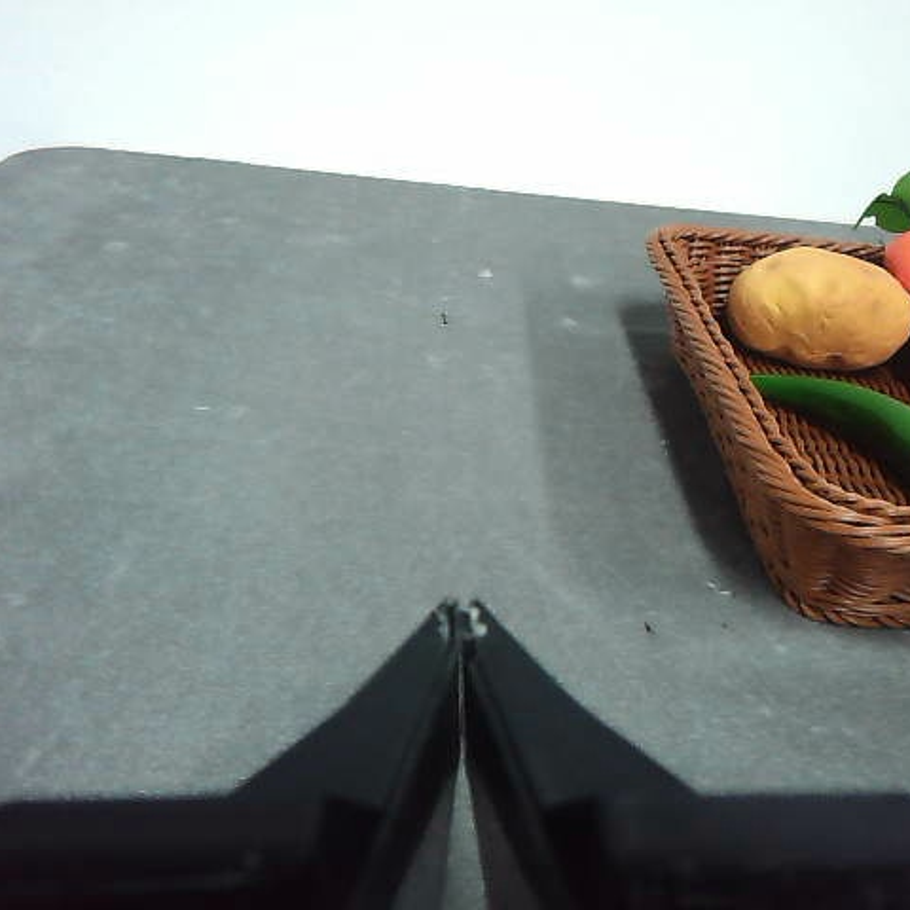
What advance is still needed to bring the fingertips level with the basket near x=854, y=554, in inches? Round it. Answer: ~5 inches
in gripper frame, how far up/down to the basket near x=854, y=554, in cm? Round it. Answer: 5 centimeters down
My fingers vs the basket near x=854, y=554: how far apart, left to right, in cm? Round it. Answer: 13 centimeters right
